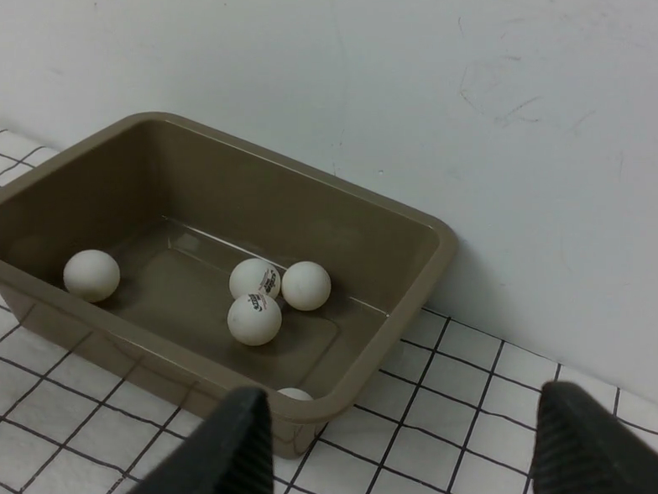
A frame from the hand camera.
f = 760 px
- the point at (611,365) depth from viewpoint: 0.58m
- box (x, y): (206,130)
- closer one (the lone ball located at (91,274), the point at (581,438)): the point at (581,438)
